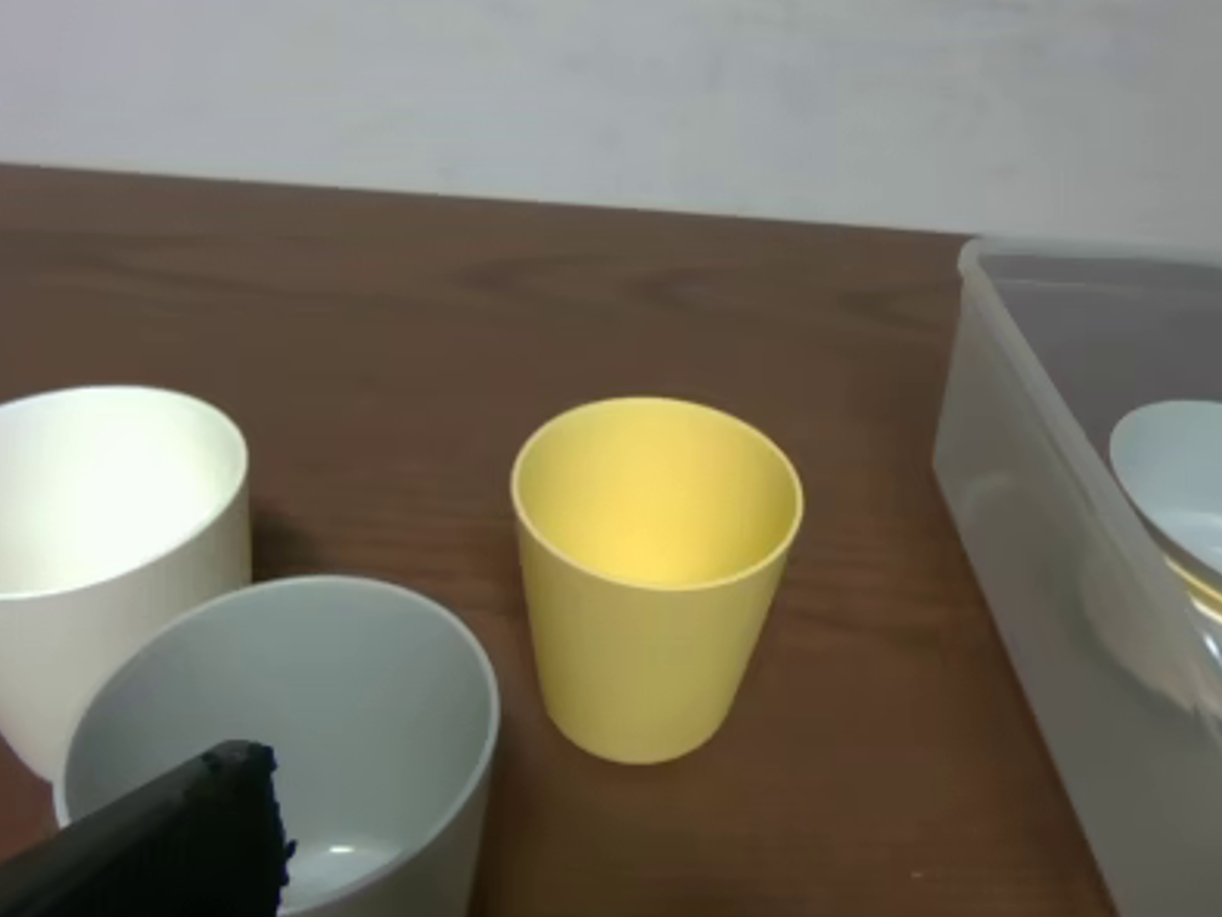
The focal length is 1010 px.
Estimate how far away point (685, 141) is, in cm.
58.1
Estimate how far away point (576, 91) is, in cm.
55.9
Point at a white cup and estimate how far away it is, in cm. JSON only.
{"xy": [57, 533], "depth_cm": 26.7}
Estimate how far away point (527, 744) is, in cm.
29.2
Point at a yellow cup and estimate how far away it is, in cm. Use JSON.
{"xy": [651, 480], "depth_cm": 30.0}
